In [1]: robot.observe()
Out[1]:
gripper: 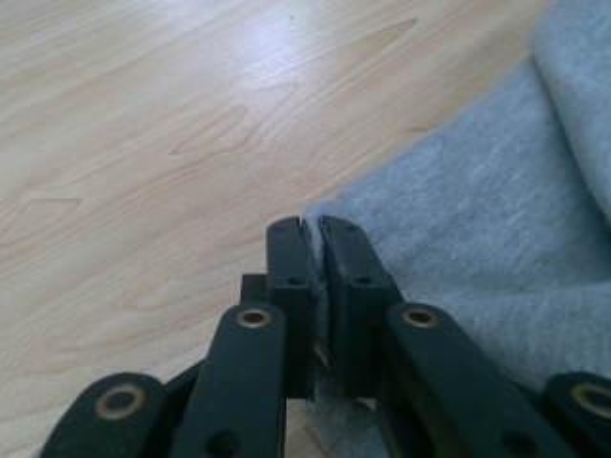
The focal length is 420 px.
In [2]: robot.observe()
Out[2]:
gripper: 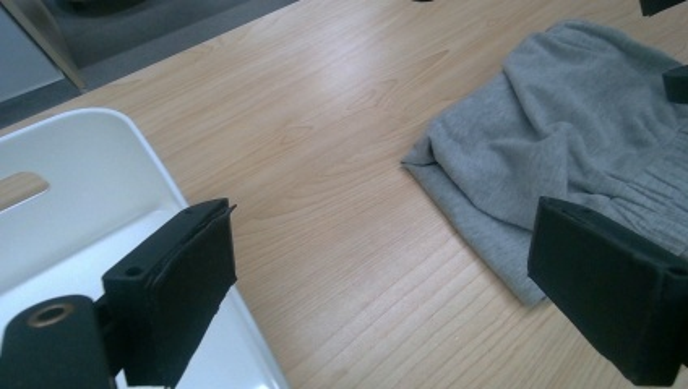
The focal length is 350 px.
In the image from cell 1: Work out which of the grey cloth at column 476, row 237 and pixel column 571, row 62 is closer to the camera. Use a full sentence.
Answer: Of the grey cloth at column 476, row 237 and pixel column 571, row 62, the camera is closer to the grey cloth at column 476, row 237.
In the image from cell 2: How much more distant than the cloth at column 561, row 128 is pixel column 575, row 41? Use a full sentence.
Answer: The difference in camera distance, pixel column 575, row 41 minus the cloth at column 561, row 128, is 5.9 centimetres.
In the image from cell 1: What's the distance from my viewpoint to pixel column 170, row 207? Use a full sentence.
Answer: Pixel column 170, row 207 appears at a camera distance of 14.2 centimetres.
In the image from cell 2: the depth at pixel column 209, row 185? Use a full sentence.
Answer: As far as I can tell, pixel column 209, row 185 is 28.4 centimetres from the camera.
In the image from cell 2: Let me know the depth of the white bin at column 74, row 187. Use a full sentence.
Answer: The image puts the white bin at column 74, row 187 at a depth of 22.5 centimetres.
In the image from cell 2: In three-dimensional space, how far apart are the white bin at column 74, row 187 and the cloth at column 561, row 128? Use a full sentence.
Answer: The Euclidean distance from the white bin at column 74, row 187 to the cloth at column 561, row 128 measures 32.0 centimetres.
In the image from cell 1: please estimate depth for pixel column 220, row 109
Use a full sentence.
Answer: Looking through the camera, pixel column 220, row 109 is about 16.8 centimetres away.
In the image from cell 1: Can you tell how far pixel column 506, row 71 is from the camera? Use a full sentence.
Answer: The scene depth at pixel column 506, row 71 is 18.0 centimetres.
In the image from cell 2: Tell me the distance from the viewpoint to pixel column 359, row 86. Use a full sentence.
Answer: The distance between the lens and pixel column 359, row 86 is 33.9 centimetres.
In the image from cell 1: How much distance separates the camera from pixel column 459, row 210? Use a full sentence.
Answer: Measured from the camera, pixel column 459, row 210 is 12.4 centimetres away.
